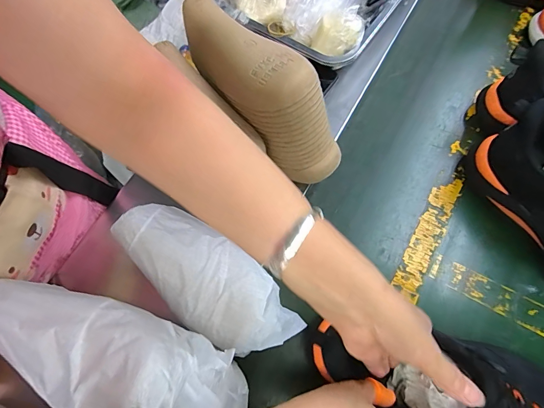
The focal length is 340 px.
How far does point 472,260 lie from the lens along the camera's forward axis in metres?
0.458

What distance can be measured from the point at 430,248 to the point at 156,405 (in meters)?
0.377

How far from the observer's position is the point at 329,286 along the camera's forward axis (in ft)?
0.798

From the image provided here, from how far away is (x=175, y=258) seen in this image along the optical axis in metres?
0.378

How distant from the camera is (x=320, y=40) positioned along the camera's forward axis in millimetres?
514

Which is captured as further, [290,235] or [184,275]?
[184,275]

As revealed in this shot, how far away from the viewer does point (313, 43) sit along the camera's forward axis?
0.522 m

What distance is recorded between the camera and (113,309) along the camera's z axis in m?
0.310

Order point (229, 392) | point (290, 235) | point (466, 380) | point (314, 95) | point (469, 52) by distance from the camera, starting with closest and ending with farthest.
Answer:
point (290, 235) < point (466, 380) < point (229, 392) < point (314, 95) < point (469, 52)

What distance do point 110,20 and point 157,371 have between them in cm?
24.7

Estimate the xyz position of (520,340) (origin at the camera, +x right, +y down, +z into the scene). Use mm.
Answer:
(303, 167, 417)

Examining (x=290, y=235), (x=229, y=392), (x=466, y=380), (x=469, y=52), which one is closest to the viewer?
(x=290, y=235)

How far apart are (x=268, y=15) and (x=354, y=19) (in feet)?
0.450

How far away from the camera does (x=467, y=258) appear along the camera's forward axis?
458mm

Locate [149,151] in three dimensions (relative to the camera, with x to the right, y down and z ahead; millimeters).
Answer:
(-80, -34, 224)

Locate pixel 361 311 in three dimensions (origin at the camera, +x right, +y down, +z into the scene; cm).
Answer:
(6.4, 7.7, 24.4)

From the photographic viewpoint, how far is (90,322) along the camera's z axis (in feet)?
0.979

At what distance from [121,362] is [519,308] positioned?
462 millimetres

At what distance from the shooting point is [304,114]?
365 millimetres

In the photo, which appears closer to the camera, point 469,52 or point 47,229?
point 47,229

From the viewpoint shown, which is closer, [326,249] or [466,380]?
[326,249]

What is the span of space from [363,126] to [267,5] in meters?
0.242

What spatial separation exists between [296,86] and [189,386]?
0.292 m
